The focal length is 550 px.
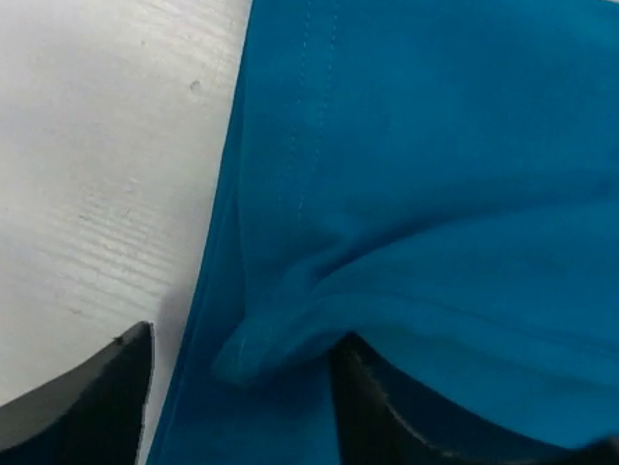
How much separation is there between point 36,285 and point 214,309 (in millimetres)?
52

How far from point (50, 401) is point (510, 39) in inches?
5.16

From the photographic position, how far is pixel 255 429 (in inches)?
6.12

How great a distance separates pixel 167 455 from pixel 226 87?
0.352 feet

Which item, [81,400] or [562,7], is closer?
[81,400]

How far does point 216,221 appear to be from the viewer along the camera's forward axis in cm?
14.7

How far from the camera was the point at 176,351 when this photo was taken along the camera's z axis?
0.153 m

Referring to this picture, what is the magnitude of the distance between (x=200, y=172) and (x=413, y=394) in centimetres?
8.2

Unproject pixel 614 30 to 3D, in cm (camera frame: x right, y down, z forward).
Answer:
(7.3, -4.8, 14.0)

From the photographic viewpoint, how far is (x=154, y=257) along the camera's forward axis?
15.0 centimetres

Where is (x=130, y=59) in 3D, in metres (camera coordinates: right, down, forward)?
(-0.047, -0.046, 0.143)

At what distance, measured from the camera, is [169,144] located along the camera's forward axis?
5.76 inches

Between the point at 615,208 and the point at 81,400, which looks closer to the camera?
the point at 81,400

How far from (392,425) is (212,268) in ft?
0.253

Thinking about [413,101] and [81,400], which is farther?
[413,101]

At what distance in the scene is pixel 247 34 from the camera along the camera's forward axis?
0.140 metres

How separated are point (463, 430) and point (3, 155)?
5.31 inches

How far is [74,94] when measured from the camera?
14.4cm

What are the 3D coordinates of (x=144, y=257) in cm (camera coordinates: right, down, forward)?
(-4.7, 0.7, 15.0)

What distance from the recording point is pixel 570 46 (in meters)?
0.141

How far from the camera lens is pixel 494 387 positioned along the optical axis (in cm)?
15.3
